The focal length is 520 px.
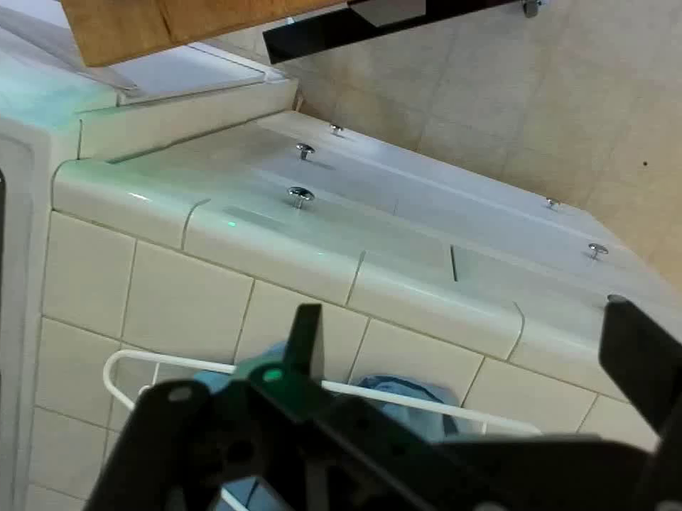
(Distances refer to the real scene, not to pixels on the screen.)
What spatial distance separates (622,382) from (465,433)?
1.202 ft

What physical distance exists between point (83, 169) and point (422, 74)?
0.731m

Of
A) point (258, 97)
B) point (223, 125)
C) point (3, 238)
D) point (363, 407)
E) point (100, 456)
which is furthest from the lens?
point (258, 97)

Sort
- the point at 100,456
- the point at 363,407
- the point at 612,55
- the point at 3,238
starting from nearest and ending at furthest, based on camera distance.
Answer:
the point at 363,407 < the point at 3,238 < the point at 100,456 < the point at 612,55

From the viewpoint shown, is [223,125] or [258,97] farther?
[258,97]

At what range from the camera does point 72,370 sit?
0.547m

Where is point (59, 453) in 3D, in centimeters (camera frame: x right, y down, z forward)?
(-31.0, 21.8, 59.0)

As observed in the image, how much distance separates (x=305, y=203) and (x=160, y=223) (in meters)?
0.166

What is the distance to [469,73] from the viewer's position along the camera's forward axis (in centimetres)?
101.5

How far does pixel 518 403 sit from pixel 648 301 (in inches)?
11.41

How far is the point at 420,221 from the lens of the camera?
646mm

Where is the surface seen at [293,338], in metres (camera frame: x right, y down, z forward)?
(-0.012, 0.021, 0.135)

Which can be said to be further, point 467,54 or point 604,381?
point 467,54

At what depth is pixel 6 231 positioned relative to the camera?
1.659ft

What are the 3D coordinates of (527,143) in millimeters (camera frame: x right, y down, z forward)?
(379, -229, 1043)

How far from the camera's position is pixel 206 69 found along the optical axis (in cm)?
79.0

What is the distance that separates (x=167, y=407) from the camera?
10.4 centimetres

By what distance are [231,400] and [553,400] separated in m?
0.432

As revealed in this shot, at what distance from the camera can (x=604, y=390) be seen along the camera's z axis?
46.1cm

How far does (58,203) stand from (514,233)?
22.27 inches

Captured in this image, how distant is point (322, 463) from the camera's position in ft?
0.305

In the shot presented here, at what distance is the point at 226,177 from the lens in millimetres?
582

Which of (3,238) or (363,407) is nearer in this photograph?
(363,407)
